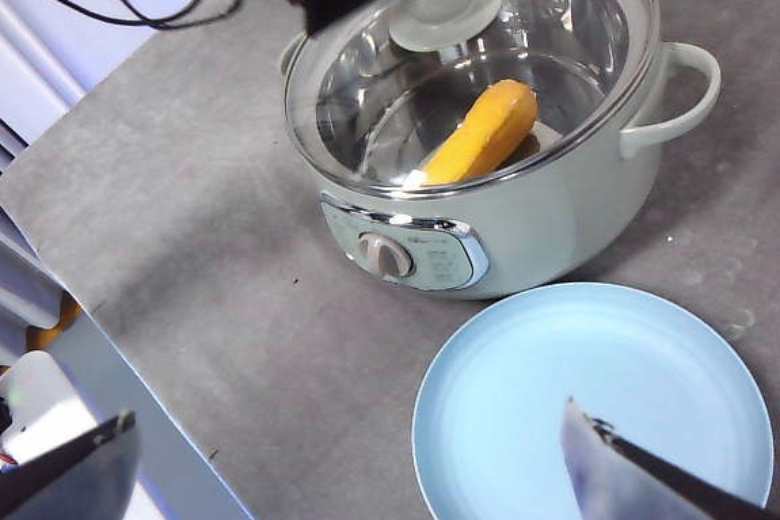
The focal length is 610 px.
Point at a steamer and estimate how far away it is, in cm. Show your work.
Location: (551, 226)
Edge pixels: (293, 143), (664, 143)
Size in the image = 664 - 293 = 371 px
Real size ≈ 22.4 cm
Depth = focal length × real size / size in the image = 610 × 22.4 / 371 = 36.8 cm
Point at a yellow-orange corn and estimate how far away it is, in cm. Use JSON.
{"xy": [484, 129], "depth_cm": 41.8}
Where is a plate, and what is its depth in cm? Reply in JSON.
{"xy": [522, 407], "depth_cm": 40.4}
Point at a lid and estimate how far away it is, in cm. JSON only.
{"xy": [360, 94], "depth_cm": 47.3}
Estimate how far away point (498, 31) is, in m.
0.454
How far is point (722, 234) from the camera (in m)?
0.423
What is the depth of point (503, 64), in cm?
47.1
